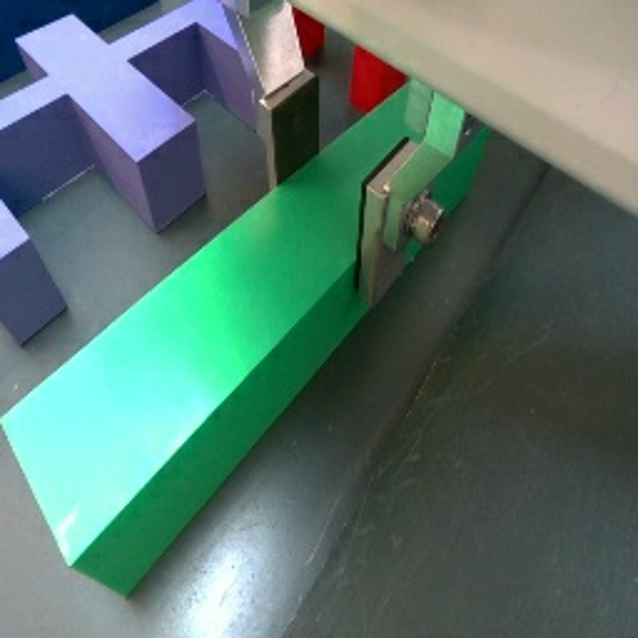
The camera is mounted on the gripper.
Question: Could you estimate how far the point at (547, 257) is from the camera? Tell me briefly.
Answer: Relative to the camera, the point at (547, 257) sits at a depth of 5.9 in.

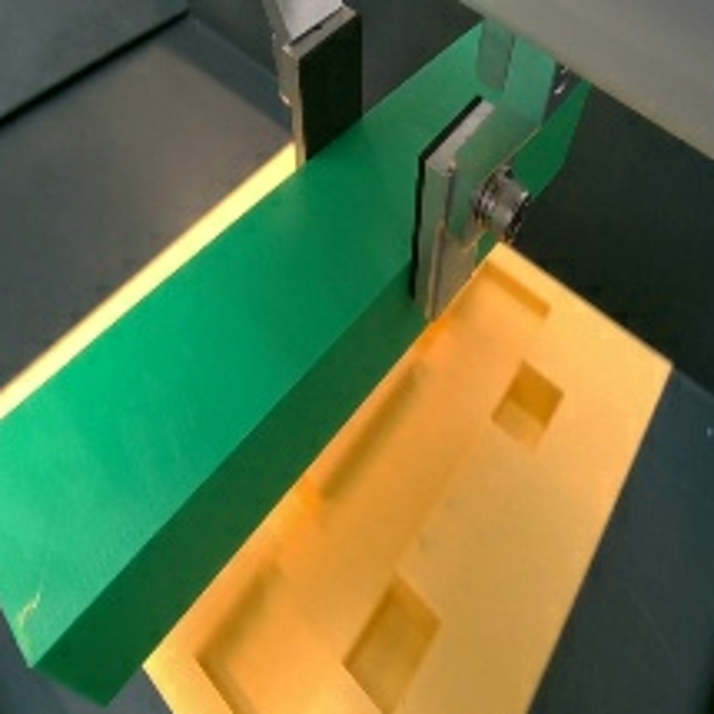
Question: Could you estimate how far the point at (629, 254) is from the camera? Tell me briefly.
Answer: Relative to the camera, the point at (629, 254) sits at a depth of 12.2 in.

